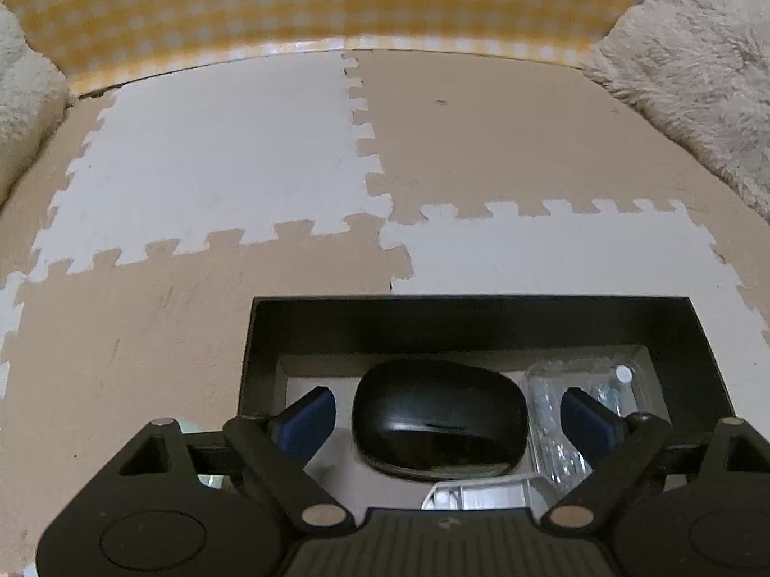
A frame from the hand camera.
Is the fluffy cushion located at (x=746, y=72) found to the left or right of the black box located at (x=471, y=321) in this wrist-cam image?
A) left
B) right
B

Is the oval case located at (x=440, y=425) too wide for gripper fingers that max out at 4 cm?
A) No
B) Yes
B

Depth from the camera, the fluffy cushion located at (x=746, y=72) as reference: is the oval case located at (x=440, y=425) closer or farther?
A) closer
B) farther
A

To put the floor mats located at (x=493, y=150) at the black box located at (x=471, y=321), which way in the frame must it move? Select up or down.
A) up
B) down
B

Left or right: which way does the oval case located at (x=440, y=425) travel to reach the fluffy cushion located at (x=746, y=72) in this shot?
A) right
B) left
A

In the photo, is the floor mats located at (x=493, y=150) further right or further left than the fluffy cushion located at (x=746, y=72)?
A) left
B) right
A

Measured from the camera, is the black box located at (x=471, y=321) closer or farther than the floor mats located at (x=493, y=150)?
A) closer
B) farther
A

